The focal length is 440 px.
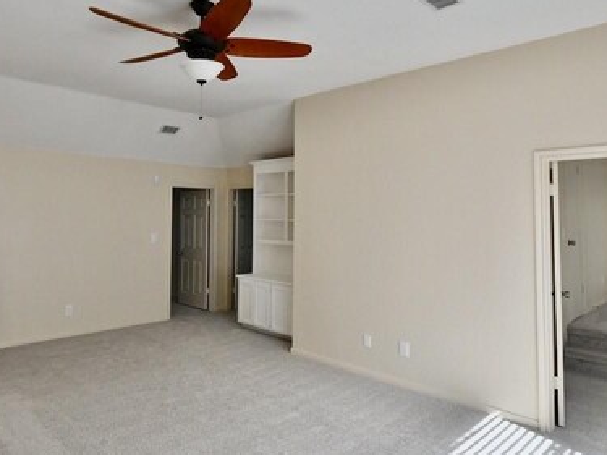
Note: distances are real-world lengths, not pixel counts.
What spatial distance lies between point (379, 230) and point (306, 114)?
1.62 metres

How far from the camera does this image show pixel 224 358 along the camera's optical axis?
16.5ft

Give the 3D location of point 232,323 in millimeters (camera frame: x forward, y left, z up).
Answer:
(6695, 1089, -1388)

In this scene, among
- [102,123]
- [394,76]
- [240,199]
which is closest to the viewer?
[394,76]

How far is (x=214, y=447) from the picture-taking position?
311cm

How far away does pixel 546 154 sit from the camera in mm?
3535

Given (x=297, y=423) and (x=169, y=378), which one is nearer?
(x=297, y=423)

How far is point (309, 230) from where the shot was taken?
16.7 ft

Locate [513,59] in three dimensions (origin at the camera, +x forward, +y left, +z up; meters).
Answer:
(3.65, -1.69, 1.38)

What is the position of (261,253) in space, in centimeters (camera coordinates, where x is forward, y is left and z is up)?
(677, 67, -37)

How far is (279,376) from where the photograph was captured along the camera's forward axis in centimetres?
453

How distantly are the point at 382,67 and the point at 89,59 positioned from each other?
2.68m

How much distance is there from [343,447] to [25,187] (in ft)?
15.2

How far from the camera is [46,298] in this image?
545 centimetres

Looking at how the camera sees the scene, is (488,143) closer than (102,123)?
Yes

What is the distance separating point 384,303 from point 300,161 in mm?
1842

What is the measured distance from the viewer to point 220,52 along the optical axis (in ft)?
8.19

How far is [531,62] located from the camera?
3.57 metres

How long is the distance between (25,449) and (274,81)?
371 cm

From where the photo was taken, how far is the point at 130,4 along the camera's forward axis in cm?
270

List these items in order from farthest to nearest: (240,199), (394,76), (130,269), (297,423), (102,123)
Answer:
(240,199) → (130,269) → (102,123) → (394,76) → (297,423)

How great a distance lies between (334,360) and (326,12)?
3.49m

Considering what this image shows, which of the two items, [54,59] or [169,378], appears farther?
[169,378]
